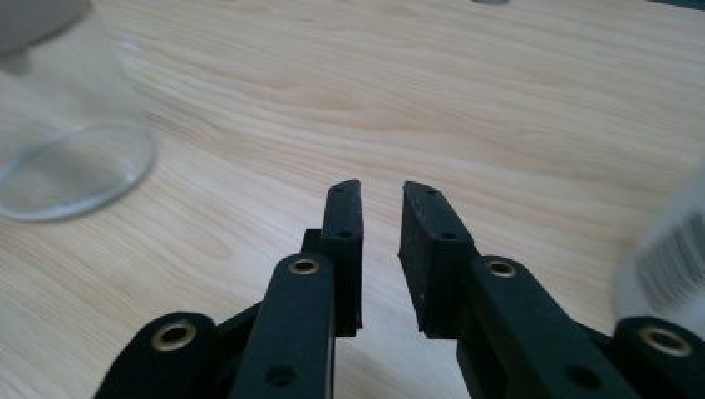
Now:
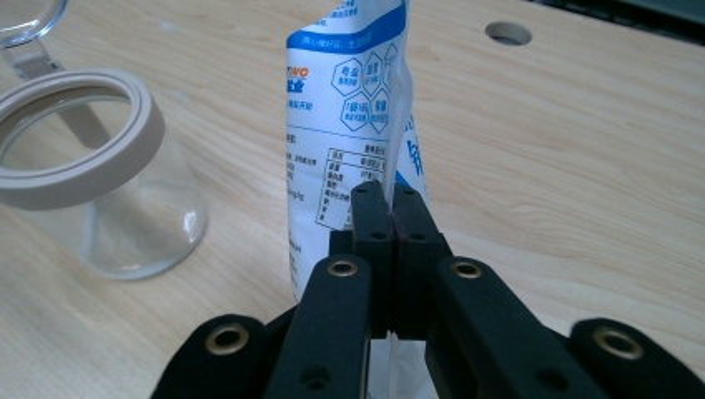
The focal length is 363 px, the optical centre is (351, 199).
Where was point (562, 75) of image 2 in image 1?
[546, 27]
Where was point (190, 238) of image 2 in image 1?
[131, 175]
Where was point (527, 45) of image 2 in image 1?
[507, 5]
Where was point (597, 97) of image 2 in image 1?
[585, 43]
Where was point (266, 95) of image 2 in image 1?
[231, 44]
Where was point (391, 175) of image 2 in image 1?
out of view
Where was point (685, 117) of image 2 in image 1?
[677, 58]
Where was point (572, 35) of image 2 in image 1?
out of view
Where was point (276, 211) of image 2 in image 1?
[242, 146]
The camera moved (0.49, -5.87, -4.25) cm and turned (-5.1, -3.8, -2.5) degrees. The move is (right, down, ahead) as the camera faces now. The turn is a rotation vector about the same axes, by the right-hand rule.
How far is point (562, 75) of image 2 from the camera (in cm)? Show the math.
Match in image 1: (546, 27)
Lens distortion: small
With the camera's turn undone = (546, 27) rotated by (5.1, 3.8, 2.5) degrees = (598, -12)
Parallax in y = -12 - 75 = -87 px
Pixels from centre = -12 - 199 = -211 px
Depth = (focal length × move down - pixels from centre × move ahead) / parallax = (363 × (-5.87) - (-211) × (-4.25)) / (-87) = (-2130.81 - 896.75) / (-87) = -3027.56 / (-87) = 34.8 cm
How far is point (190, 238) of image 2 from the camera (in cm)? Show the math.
Match in image 1: (131, 175)
Lens distortion: small
With the camera's turn undone = (131, 175) rotated by (5.1, 3.8, 2.5) degrees = (162, 135)
Parallax in y = 135 - 238 = -103 px
Pixels from centre = 135 - 199 = -64 px
Depth = (focal length × move down - pixels from centre × move ahead) / parallax = (363 × (-5.87) - (-64) × (-4.25)) / (-103) = (-2130.81 - 272) / (-103) = -2402.81 / (-103) = 23.3 cm
